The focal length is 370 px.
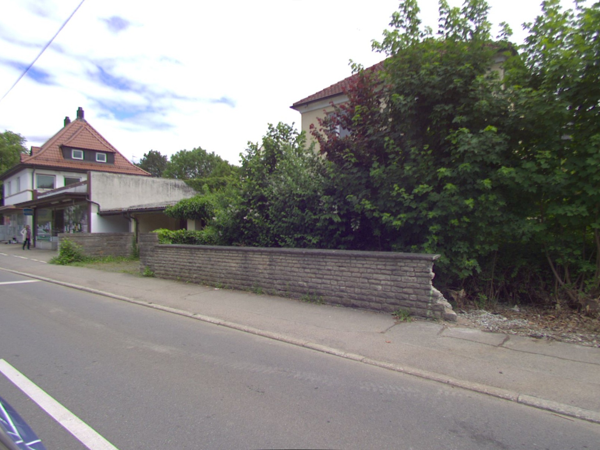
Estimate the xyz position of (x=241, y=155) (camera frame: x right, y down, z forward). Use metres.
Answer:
(-1.60, -1.85, 10.25)

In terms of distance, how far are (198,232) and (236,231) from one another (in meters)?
2.58

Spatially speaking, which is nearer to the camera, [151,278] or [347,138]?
[347,138]

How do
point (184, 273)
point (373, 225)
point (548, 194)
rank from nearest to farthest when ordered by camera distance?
1. point (548, 194)
2. point (373, 225)
3. point (184, 273)

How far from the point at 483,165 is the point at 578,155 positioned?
170 cm

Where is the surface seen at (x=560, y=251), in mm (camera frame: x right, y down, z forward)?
(4748, 460, 6837)

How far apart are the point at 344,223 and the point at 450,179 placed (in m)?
2.35

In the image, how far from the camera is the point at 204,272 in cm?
945

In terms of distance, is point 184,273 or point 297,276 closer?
point 297,276

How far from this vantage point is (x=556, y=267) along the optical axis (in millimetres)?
7194

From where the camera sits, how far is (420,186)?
21.7 feet

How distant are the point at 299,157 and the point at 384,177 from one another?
1873mm

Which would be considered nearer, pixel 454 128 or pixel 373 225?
pixel 454 128

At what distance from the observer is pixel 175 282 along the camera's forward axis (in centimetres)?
1006

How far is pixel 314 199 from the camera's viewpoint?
8.35 meters

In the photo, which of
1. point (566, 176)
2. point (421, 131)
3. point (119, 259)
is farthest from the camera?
point (119, 259)

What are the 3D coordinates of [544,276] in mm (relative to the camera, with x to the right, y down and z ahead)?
(4865, 1000, 7461)

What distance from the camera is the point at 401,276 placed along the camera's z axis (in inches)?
241

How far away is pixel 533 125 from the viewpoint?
6.36 m

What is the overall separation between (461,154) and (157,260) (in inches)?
331

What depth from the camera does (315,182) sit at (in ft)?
27.9

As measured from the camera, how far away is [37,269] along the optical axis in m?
14.4

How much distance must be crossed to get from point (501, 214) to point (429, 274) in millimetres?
1944
